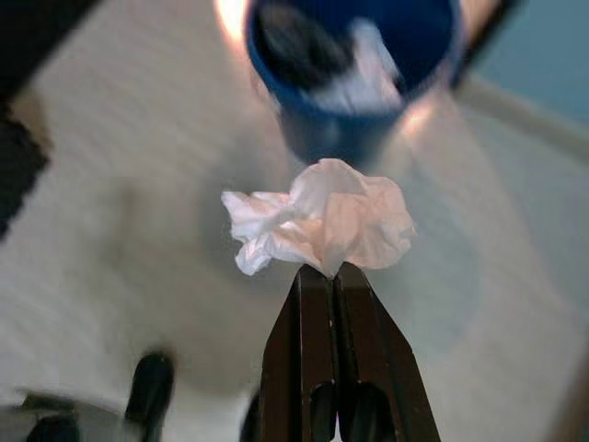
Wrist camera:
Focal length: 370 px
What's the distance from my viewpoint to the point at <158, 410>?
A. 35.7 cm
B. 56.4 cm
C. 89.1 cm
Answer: B.
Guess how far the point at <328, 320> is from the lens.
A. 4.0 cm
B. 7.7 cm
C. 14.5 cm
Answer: B.
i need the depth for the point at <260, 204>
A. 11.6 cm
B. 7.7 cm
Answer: A.
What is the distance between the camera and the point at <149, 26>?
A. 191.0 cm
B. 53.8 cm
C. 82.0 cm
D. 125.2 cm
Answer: C.
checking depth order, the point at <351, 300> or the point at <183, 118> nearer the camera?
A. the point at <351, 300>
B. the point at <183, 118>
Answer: A.
